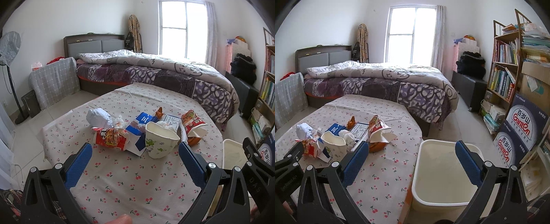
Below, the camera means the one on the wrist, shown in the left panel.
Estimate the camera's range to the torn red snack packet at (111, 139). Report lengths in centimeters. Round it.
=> ~25cm
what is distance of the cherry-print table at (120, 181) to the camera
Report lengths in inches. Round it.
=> ~8in
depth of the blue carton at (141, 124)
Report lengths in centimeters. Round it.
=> ~31cm
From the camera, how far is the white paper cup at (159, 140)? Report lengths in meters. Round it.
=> ~0.23m
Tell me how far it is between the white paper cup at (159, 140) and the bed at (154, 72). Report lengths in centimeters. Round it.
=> ~58cm
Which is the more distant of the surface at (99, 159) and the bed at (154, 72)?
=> The bed at (154, 72)
